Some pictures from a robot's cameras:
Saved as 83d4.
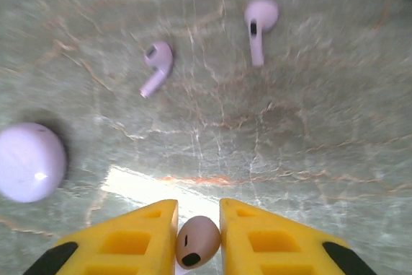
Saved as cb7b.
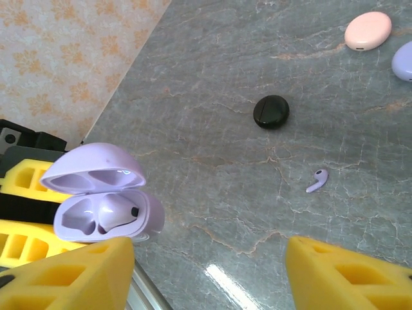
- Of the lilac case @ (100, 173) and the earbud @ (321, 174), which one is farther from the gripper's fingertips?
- The earbud.
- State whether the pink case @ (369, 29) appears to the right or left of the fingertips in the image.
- Right.
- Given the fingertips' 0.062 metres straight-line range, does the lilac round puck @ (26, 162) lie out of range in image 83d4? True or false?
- True.
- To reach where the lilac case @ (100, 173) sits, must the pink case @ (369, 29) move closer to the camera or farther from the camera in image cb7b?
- Closer.
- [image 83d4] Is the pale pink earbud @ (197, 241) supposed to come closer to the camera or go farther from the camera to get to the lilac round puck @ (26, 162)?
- Farther.
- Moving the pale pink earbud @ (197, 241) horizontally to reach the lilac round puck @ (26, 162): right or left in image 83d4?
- Left.
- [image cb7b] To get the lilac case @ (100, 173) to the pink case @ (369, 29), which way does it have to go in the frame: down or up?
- Up.
